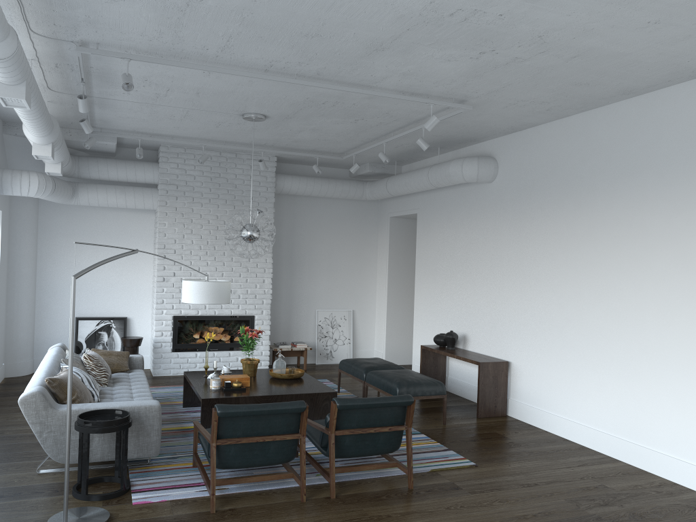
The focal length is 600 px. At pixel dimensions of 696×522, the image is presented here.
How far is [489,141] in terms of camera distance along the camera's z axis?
7352mm

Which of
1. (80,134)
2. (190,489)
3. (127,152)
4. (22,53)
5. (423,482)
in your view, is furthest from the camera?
(127,152)

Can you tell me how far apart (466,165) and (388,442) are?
150 inches

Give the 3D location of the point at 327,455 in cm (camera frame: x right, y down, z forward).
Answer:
(-15, 143, 445)

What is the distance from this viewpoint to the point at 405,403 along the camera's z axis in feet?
14.6

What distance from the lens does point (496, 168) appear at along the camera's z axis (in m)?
7.16

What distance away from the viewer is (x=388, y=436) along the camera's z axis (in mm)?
4541

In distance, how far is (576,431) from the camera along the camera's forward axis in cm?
583

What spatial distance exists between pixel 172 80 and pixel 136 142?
3.27 metres

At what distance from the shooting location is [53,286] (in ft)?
27.6

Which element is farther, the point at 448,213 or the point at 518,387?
the point at 448,213

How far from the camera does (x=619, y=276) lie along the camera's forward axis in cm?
543

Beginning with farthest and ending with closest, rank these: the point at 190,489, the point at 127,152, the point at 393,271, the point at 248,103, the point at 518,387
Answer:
the point at 393,271, the point at 127,152, the point at 518,387, the point at 248,103, the point at 190,489

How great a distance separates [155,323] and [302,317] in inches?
94.2

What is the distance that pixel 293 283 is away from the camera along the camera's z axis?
972 cm

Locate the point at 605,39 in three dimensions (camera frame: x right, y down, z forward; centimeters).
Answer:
(173, -148, 404)

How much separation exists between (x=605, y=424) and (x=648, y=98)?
2.92 metres

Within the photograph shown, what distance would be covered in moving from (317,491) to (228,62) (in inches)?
132

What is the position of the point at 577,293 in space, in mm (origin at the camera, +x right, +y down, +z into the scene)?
(2248, 323, 5906)

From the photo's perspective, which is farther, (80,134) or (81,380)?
(80,134)

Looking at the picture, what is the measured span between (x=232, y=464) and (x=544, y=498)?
2266mm

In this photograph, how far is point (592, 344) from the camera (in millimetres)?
5705

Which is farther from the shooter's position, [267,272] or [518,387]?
[267,272]
